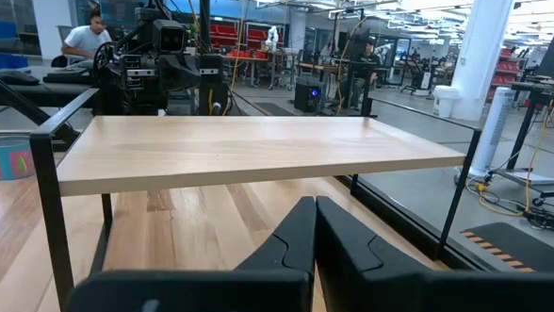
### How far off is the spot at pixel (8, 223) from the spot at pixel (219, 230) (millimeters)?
270 millimeters or so.

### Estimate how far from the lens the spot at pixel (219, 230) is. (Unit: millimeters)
I'd say 439 millimeters.

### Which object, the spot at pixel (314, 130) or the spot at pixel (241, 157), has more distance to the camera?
Farther: the spot at pixel (314, 130)

